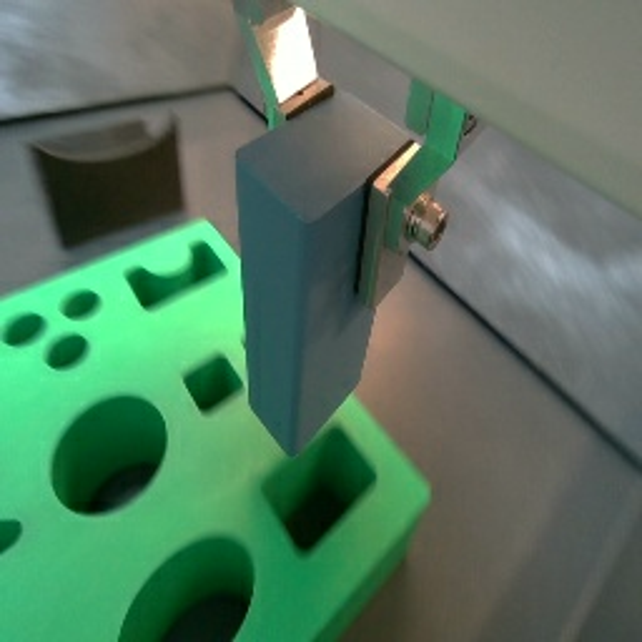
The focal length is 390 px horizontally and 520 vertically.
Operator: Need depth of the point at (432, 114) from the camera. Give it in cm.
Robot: 10.2 centimeters
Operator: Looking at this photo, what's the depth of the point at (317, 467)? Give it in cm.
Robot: 22.8 centimeters
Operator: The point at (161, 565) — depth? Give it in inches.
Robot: 6.5 inches
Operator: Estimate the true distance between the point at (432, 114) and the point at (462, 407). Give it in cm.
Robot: 23.0 centimeters
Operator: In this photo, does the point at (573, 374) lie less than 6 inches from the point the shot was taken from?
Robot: no
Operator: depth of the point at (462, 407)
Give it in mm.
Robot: 298 millimeters
